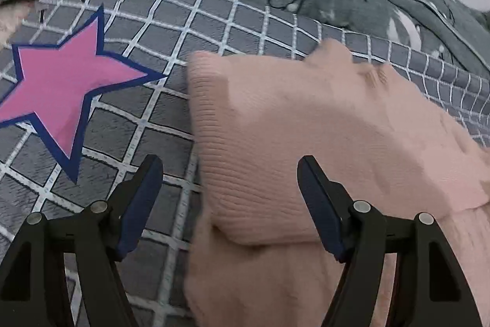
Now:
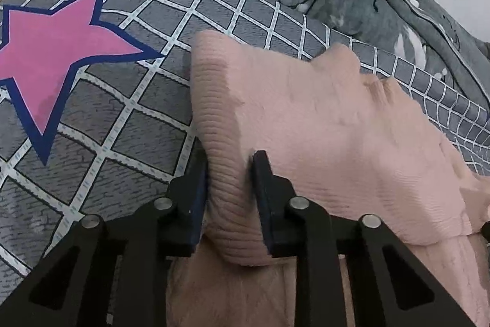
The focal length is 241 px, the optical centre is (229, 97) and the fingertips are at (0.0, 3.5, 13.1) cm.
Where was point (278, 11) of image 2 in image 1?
[268, 15]
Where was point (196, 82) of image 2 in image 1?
[193, 98]
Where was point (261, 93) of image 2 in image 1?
[256, 97]
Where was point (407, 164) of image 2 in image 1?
[408, 145]
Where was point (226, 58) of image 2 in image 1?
[218, 73]
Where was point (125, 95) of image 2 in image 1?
[136, 116]
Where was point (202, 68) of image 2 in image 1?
[196, 85]
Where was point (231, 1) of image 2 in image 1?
[222, 13]
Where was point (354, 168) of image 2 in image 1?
[355, 155]
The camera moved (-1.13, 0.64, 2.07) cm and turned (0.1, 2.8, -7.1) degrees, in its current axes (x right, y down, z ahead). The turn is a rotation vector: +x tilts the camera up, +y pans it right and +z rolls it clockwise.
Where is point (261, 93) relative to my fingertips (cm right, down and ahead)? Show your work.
Match in image 1: (256, 97)
Lens distortion: small
Without the rotation = (256, 97) rotated by (-0.1, -2.8, 7.1) degrees = (244, 100)
Parallax in x = 244 - 261 = -17 px
Pixels from centre = 244 - 229 = 15 px
Depth = (focal length * move right - pixels from centre * move ahead) / parallax = (241 * (-1.13) - 15 * 2.07) / (-17) = (-272.33 - 31.05) / (-17) = -303.38 / (-17) = 17.8 cm
Right of the camera = (x - centre x) * depth / focal length = (261 - 229) * 17.8 / 241 = 2.4 cm
Down from the camera = (y - centre y) * depth / focal length = (93 - 97) * 17.8 / 241 = -0.3 cm
From the fingertips = (right, down, depth) - fingertips = (2.4, -0.3, 17.8) - (0.0, 3.5, 13.1) = (2.4, -3.8, 4.7) cm
Between the fingers? no
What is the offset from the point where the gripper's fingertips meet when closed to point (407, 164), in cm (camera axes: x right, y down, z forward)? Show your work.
Match in image 1: (408, 145)
Lens distortion: too large to triangulate
Estimated depth ~ 17.7 cm
Right of the camera ~ 16.9 cm
Down from the camera ~ 6.4 cm
From the fingertips = (right, down, depth) - fingertips = (16.9, 6.4, 17.7) - (0.0, 3.5, 13.1) = (16.9, 2.9, 4.6) cm
Between the fingers? no
